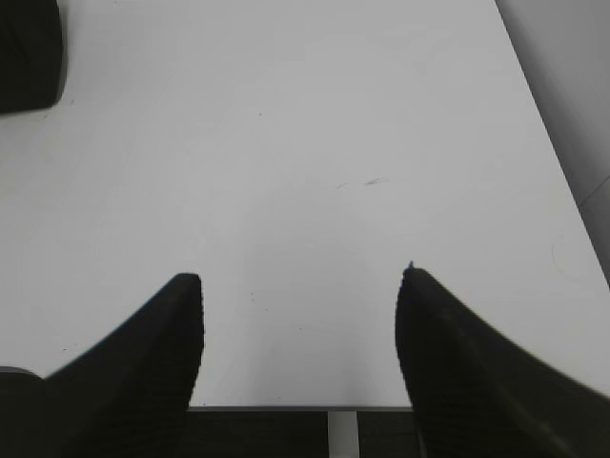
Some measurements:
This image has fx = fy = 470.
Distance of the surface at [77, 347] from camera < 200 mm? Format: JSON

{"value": false}

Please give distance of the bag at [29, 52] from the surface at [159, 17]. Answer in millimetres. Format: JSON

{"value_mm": 125}

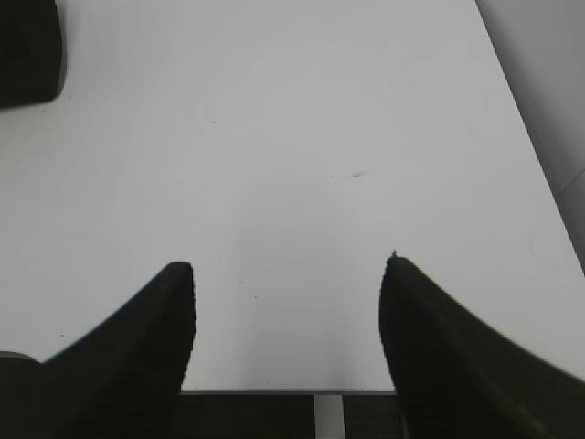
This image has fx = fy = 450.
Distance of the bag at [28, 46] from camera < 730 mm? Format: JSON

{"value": true}

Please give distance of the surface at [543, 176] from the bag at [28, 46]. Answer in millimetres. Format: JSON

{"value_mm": 400}

